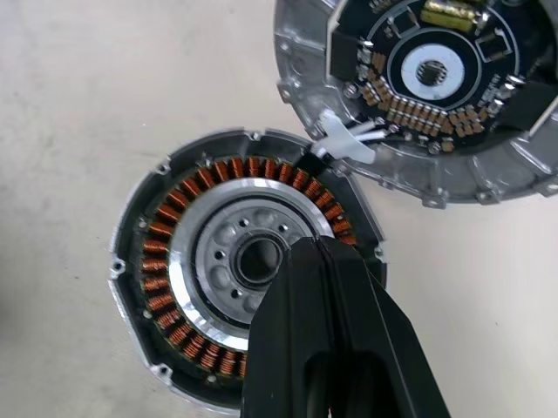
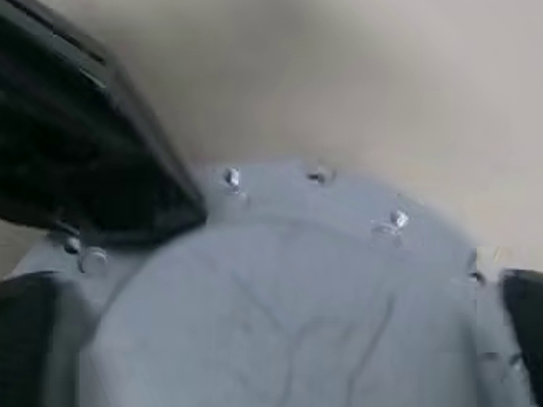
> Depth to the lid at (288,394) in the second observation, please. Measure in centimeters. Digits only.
9
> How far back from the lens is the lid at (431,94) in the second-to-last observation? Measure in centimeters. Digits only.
10
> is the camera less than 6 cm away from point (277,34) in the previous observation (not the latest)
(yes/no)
No
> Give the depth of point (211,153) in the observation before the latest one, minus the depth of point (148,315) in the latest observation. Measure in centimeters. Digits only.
3
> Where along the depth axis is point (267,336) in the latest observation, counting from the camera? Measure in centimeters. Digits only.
9
